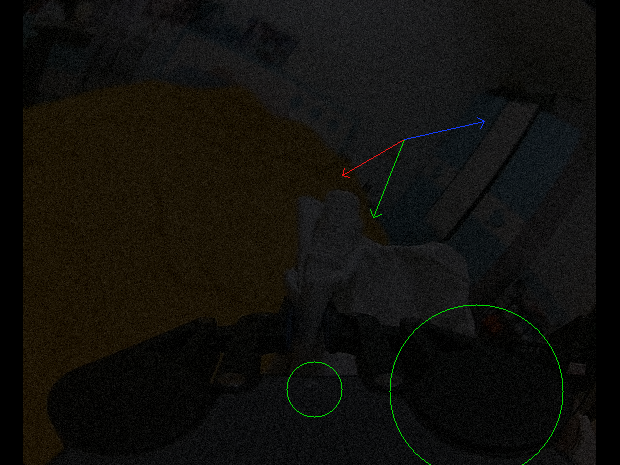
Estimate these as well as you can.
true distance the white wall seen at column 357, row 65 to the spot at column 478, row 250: 1.62 m
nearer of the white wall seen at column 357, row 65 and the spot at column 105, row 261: the spot at column 105, row 261
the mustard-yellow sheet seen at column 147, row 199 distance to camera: 0.49 m
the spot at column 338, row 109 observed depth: 1.88 m
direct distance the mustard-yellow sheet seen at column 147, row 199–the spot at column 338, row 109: 1.76 m
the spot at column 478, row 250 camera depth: 1.52 m
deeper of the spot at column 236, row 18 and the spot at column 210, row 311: the spot at column 236, row 18
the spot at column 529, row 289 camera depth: 1.38 m
